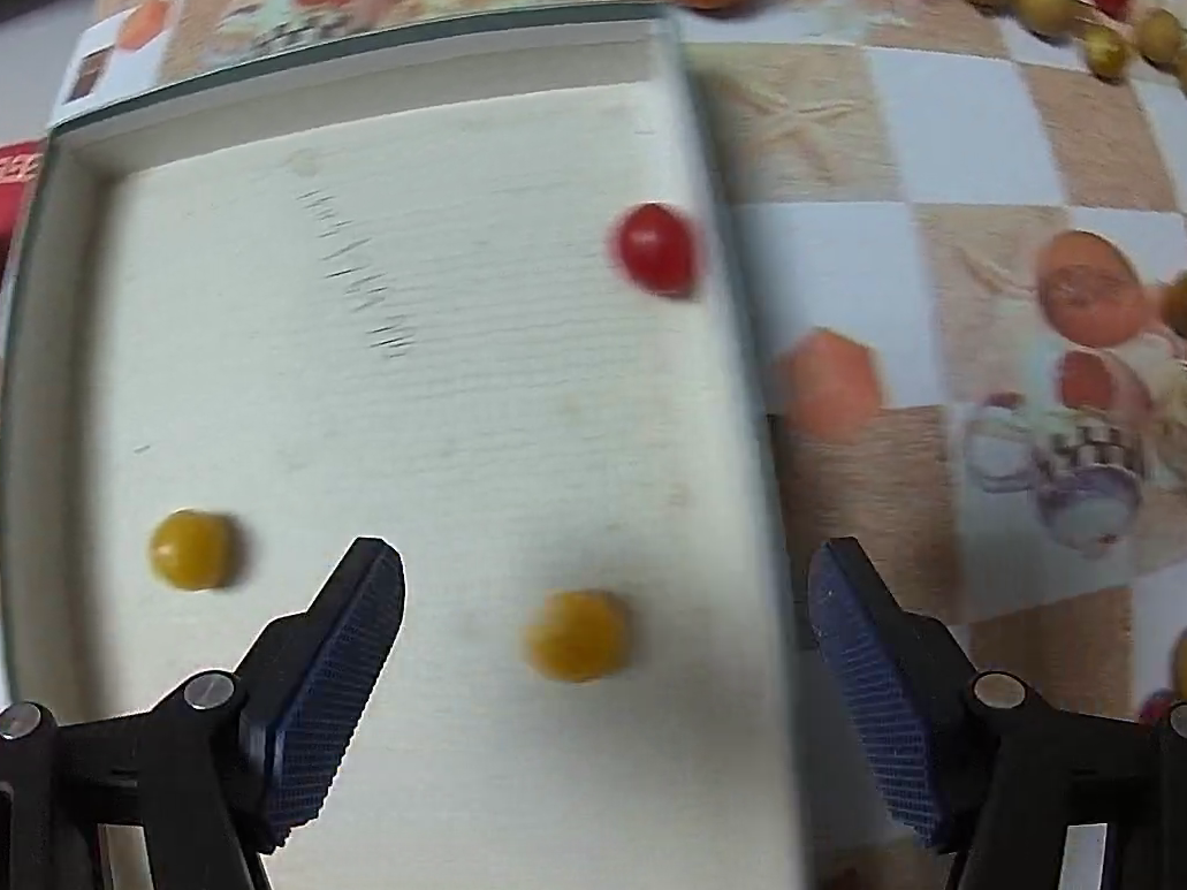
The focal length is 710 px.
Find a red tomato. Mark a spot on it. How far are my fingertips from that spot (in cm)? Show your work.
Where the fingertips would meet: at (604, 546), depth ≈ 13.1 cm
Red tomato: at (659, 250), depth ≈ 18.0 cm
Ahead = object depth − fingertip depth = 18.0 − 13.1 = 4.9 cm
Right of the fingertips ≈ 1.4 cm
Down from the fingertips ≈ -6.3 cm
Total distance = √(ahead² + right² + down²) = √(4.9² + 1.4² + (-6.3)²) = 8.1 cm
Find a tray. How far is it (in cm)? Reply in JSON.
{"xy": [25, 313], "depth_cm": 16.6}
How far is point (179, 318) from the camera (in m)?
0.192
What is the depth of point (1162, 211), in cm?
20.7
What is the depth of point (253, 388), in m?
0.186
